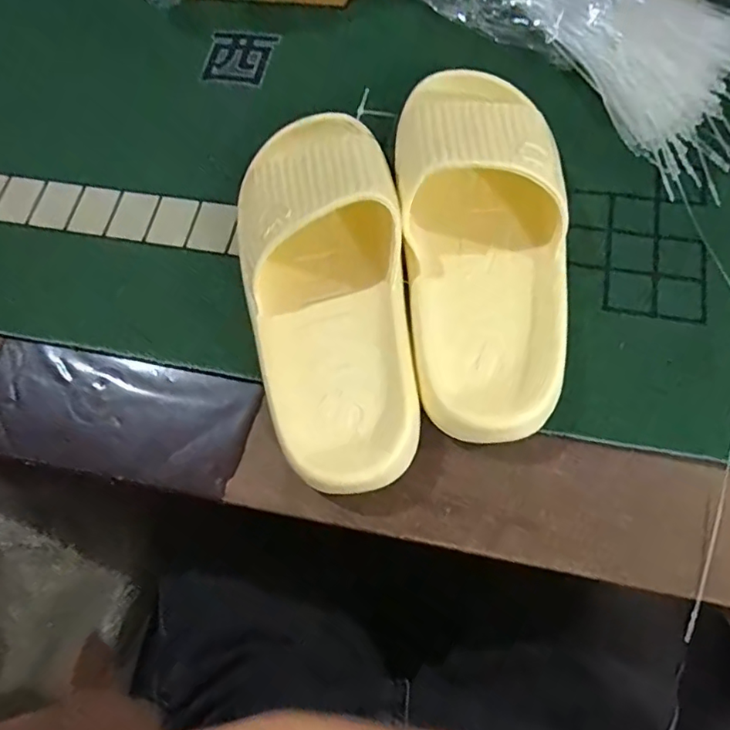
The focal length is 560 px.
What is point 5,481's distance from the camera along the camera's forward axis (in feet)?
1.586

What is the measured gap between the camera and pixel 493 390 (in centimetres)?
31.2

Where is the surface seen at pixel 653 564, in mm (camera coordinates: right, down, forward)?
(151, 105, 296)

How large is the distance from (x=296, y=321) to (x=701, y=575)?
258mm

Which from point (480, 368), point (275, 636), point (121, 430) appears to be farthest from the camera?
point (275, 636)

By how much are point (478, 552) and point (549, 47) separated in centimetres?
35.0

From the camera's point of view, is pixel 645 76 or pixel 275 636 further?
pixel 275 636

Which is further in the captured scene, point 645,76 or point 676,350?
point 645,76

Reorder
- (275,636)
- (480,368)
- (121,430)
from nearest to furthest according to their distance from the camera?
1. (480,368)
2. (121,430)
3. (275,636)

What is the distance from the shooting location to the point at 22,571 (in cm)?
46.5

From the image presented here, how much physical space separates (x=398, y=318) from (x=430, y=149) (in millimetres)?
97

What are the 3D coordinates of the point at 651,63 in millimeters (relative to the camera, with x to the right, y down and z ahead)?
(190, -200, 374)

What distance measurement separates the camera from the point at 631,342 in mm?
334

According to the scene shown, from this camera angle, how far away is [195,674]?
0.419m

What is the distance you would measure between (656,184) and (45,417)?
42.4cm

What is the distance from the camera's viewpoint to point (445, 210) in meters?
0.361

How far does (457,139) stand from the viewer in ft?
1.067

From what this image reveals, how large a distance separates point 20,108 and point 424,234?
0.613m

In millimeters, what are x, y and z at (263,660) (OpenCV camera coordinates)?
(-74, 216, 413)

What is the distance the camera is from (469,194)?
366 millimetres

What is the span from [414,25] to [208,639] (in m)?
0.536

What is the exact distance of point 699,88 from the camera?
0.361 meters
